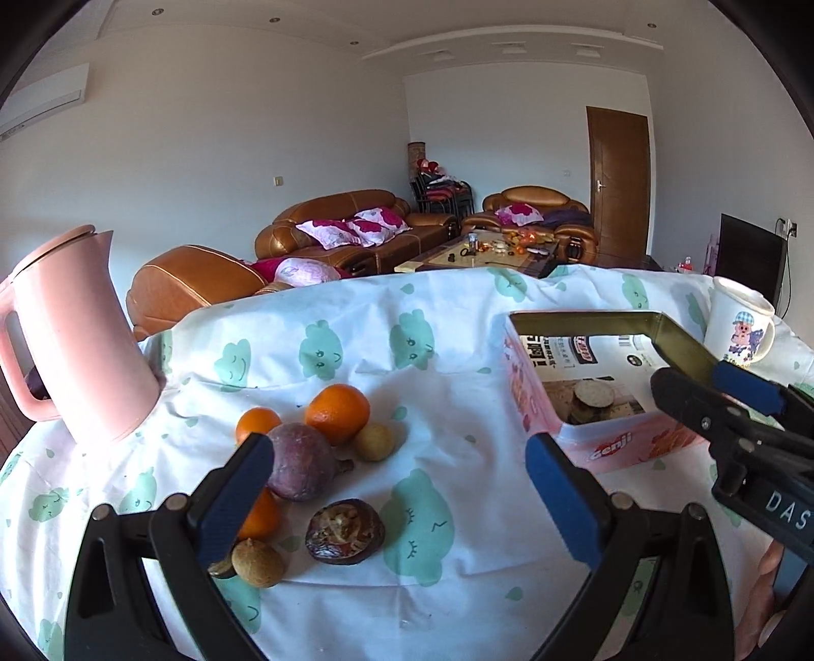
### I'd like to know the width of the small tan fruit seen at (x=374, y=444). I need it in m.
I'd estimate 0.026 m.

